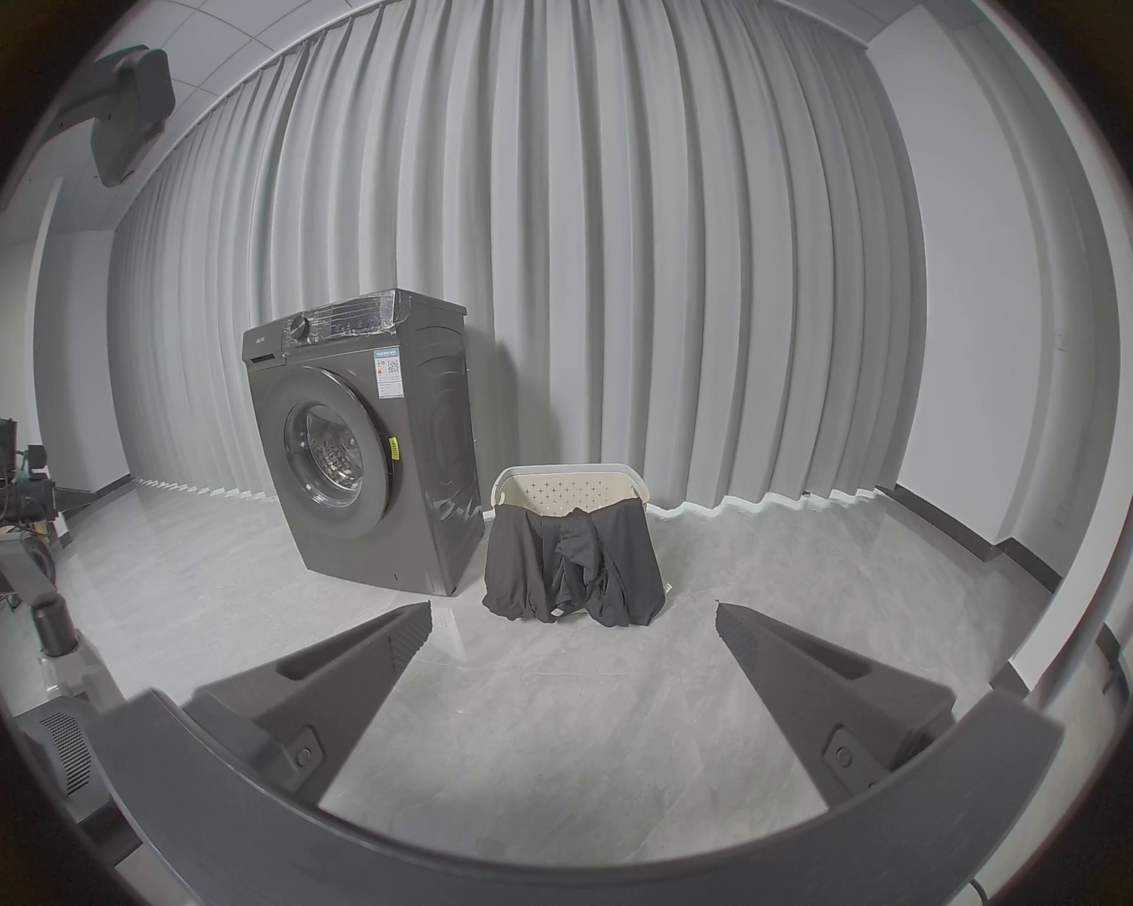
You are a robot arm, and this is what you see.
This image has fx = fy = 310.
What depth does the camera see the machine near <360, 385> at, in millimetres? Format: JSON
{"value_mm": 625}

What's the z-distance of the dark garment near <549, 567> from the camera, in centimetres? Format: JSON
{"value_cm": 68}

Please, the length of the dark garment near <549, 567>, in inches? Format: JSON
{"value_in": 16}

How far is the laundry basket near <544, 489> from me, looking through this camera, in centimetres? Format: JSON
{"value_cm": 92}

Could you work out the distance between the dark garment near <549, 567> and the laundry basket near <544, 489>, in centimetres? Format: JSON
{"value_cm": 29}

